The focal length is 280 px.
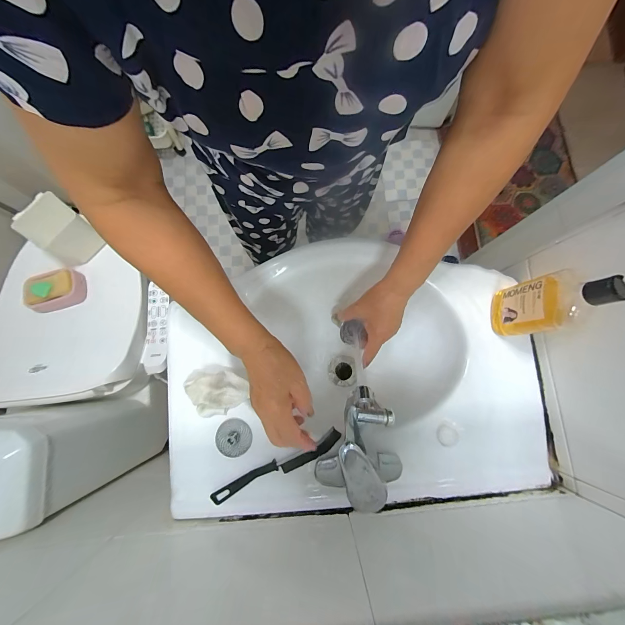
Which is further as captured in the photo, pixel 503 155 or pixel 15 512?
pixel 15 512

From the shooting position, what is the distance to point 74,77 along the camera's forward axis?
16.9 centimetres

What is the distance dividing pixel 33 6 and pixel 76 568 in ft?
2.631

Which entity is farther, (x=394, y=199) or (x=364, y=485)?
(x=394, y=199)

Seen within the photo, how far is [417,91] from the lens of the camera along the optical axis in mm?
221

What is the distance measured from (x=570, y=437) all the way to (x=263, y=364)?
461 mm

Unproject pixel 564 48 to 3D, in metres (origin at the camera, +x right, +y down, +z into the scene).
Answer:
(0.177, -0.185, 0.198)

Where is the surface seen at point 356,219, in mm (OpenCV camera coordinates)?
(129, -270, 820)

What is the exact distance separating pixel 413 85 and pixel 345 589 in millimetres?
552

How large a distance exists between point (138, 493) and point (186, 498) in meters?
0.343

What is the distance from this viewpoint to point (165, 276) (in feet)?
0.928

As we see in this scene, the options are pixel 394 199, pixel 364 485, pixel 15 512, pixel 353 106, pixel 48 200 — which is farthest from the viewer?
pixel 394 199

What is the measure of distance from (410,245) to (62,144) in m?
0.332

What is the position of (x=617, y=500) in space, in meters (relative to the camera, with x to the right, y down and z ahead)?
(0.394, 0.243, 0.364)

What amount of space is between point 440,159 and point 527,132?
2.89 inches

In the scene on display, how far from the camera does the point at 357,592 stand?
35.7cm

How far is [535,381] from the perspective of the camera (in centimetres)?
45.5

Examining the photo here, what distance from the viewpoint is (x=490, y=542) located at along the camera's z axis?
1.636 feet

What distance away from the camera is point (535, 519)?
0.464 meters

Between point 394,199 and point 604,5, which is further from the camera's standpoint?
point 394,199

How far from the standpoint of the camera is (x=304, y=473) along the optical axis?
0.422 m

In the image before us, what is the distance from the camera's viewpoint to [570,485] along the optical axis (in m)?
0.415

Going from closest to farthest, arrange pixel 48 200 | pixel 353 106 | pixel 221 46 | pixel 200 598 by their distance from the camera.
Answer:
pixel 221 46 < pixel 353 106 < pixel 200 598 < pixel 48 200
